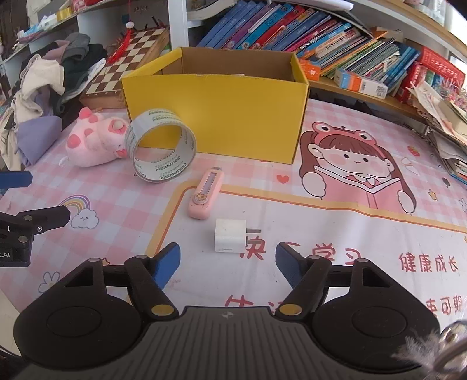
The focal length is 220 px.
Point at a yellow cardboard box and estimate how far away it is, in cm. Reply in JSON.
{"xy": [216, 117], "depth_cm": 26.0}
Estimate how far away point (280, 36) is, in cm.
44.3
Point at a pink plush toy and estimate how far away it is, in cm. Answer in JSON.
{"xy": [93, 140], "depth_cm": 25.5}
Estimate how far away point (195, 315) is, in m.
0.054
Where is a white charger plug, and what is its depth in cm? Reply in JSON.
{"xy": [231, 235], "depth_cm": 19.0}
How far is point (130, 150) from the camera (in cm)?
22.3
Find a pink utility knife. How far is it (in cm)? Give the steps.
Pixel: (206, 193)
Opposite edges: (195, 188), (216, 197)
Apparent size = sqrt((216 - 195)**2 + (197 - 188)**2) = 23 px
Actual size ~ 2.5 cm
Depth = focal length * actual size / apparent size = 220 * 2.5 / 23 = 23.9 cm
